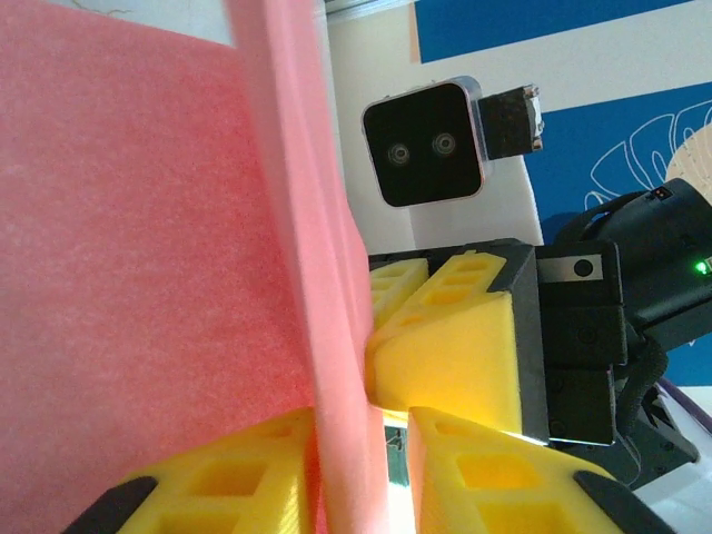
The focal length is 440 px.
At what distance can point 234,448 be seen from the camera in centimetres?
7.2

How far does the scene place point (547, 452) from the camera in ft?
0.228

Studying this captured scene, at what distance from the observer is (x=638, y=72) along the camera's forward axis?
0.600 m

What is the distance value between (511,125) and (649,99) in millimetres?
592

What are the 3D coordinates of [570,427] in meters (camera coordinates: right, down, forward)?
(0.072, 0.054, 0.146)

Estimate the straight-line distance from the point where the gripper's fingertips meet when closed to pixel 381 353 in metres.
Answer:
0.017

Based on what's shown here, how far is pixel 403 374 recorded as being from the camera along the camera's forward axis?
95 mm

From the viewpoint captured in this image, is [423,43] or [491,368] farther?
[423,43]

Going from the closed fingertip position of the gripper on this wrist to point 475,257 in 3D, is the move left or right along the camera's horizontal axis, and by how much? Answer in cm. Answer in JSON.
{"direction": "right", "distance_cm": 3.6}

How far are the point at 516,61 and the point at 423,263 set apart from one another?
2.007 ft

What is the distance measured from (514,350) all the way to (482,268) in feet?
0.102

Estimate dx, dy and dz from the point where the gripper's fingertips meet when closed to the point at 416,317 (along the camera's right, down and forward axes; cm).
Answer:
(1.2, -2.3, 0.9)

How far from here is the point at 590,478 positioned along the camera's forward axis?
6.1 cm

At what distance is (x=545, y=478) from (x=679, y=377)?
26.89 inches

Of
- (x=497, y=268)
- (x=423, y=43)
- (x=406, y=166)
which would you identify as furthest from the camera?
(x=423, y=43)

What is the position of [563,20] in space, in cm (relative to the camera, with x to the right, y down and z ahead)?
(29.6, -35.2, 61.9)

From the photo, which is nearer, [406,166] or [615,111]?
[406,166]

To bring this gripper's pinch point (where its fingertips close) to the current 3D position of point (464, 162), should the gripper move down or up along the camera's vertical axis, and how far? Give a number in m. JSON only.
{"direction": "up", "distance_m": 0.073}

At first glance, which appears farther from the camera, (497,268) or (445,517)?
(497,268)

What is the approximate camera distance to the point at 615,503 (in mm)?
56

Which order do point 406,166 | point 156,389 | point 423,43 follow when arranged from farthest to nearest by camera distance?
1. point 423,43
2. point 406,166
3. point 156,389

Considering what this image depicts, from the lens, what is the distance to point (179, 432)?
9.6 cm

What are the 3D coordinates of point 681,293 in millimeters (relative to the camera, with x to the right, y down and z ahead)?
(147, 12, 196)

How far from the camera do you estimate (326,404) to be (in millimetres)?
76

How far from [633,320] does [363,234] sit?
52.9cm

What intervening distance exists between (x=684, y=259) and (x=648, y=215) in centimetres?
2.5

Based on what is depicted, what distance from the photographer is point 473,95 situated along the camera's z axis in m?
0.156
